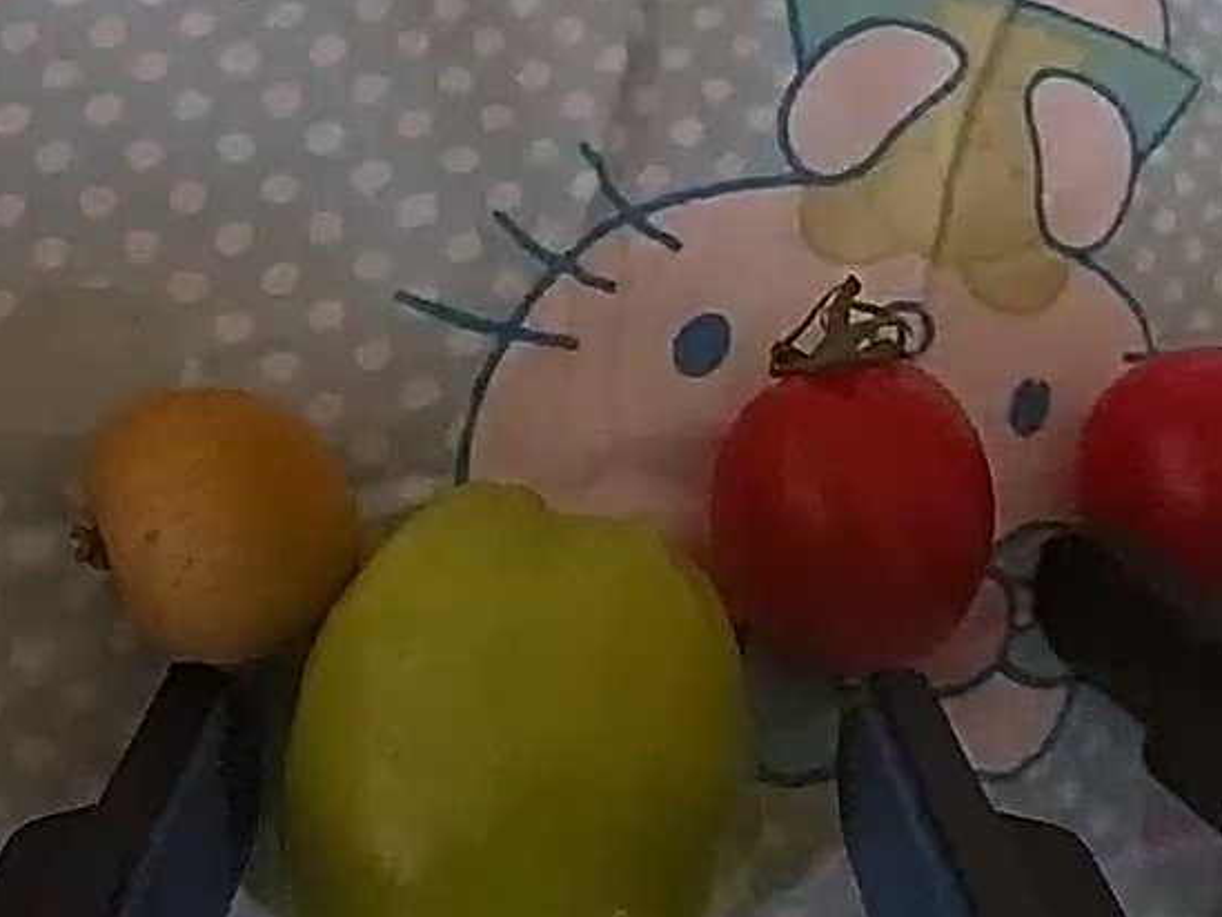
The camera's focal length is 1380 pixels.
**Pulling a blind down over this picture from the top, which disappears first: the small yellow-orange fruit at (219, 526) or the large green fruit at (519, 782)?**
The small yellow-orange fruit

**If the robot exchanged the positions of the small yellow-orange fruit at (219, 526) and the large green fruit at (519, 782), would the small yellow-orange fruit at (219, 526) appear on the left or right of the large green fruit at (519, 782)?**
Right

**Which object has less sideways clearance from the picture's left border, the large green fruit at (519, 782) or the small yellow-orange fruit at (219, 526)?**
The small yellow-orange fruit

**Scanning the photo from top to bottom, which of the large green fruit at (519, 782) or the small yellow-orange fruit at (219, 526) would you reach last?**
The large green fruit

